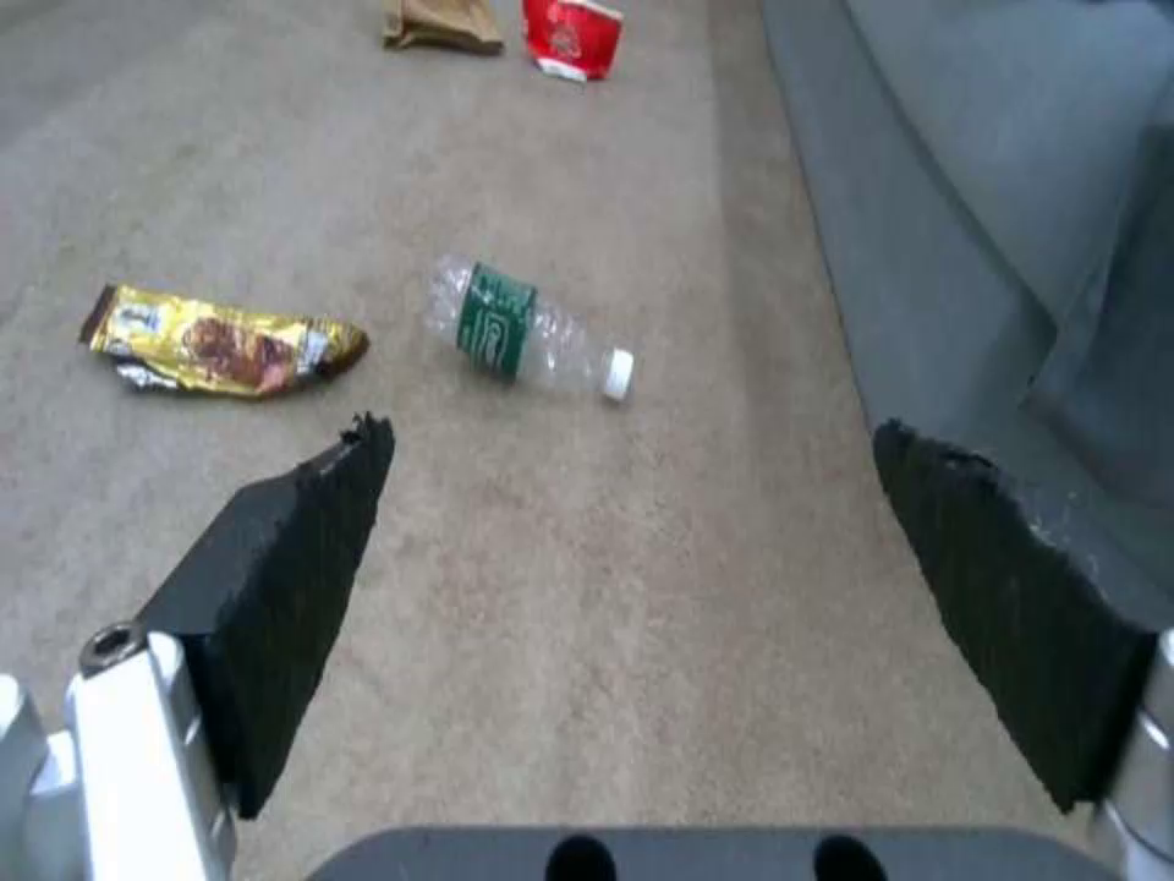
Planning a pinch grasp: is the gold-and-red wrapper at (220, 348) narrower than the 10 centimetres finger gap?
yes
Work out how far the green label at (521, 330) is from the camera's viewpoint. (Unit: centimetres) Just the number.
48.4
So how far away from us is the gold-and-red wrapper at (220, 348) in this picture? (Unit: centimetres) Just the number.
48.3
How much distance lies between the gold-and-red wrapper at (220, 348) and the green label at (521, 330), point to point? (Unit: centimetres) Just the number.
24.5
